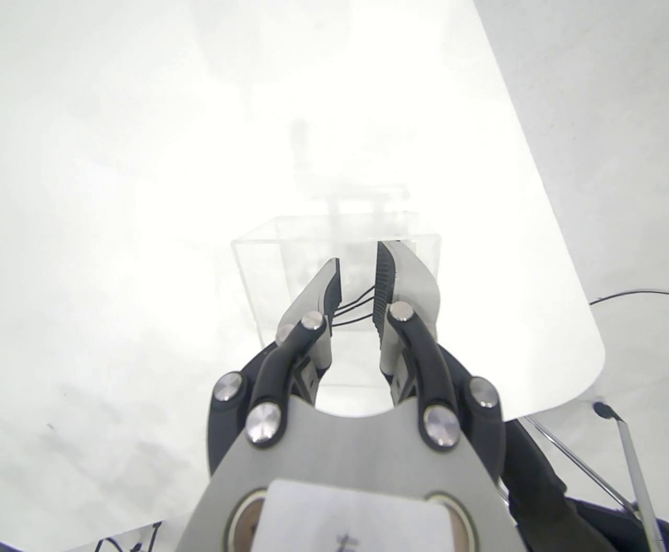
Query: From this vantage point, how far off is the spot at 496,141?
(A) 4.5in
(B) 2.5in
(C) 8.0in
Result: A
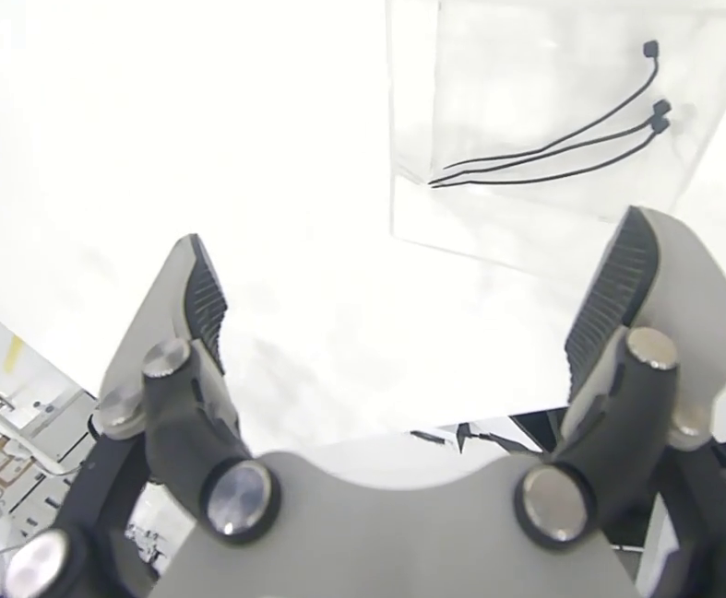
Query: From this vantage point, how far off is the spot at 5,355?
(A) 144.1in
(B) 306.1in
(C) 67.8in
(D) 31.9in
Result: A
